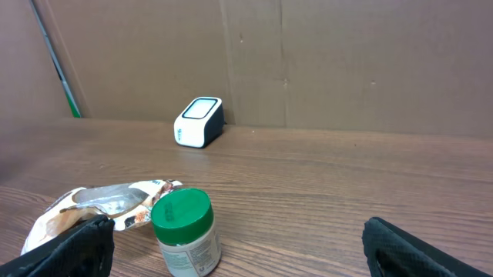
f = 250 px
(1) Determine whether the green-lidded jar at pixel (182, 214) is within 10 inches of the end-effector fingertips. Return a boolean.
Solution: true
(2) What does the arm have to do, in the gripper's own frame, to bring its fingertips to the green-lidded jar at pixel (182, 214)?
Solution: left by 2.6 inches, then down by 4.4 inches, then forward by 5.3 inches
